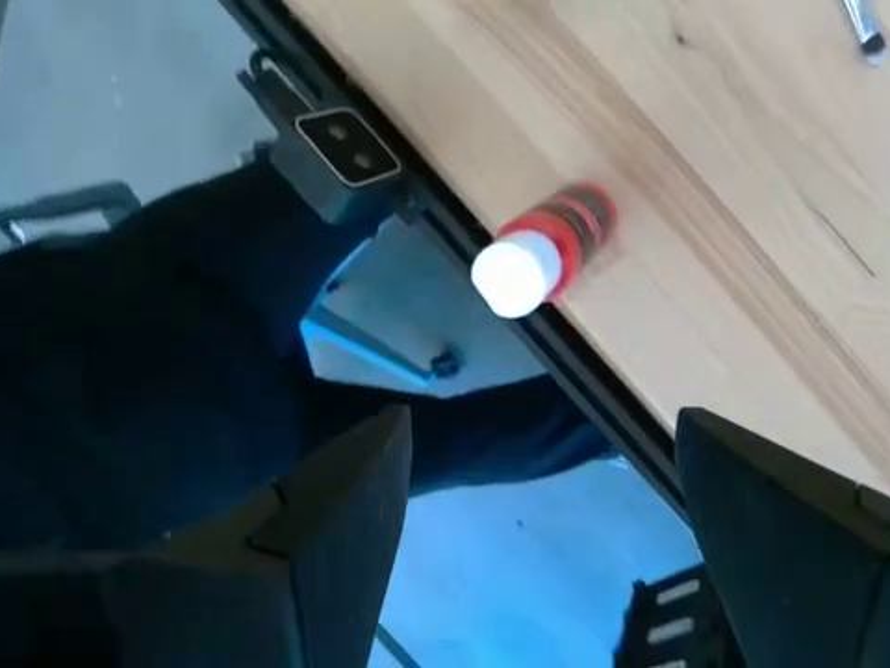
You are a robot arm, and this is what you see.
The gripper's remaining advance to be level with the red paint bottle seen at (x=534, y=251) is 105 mm.
